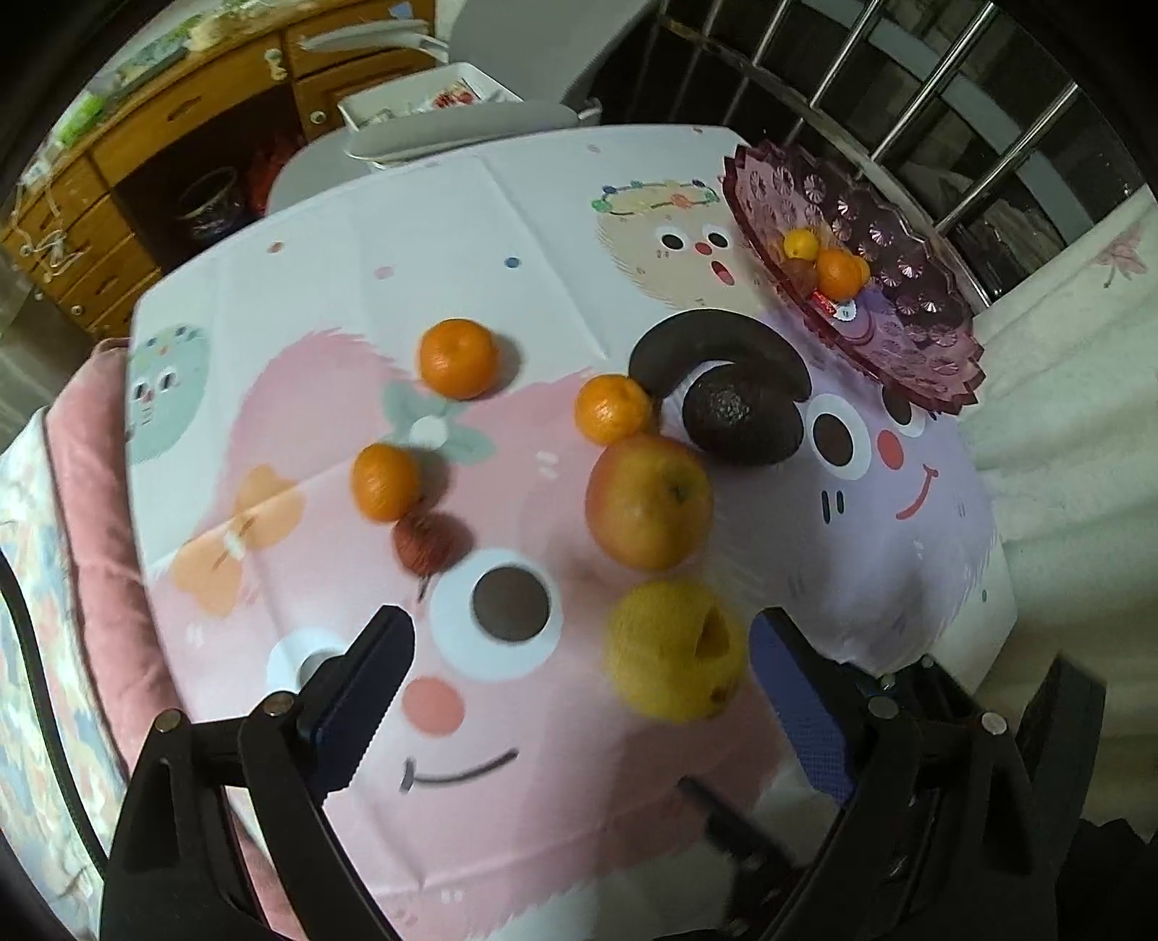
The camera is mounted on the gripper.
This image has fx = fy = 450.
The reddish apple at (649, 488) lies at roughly 7.4 in from the camera.
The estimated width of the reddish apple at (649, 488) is 2.4 in.
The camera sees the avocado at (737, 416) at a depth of 8.6 in.
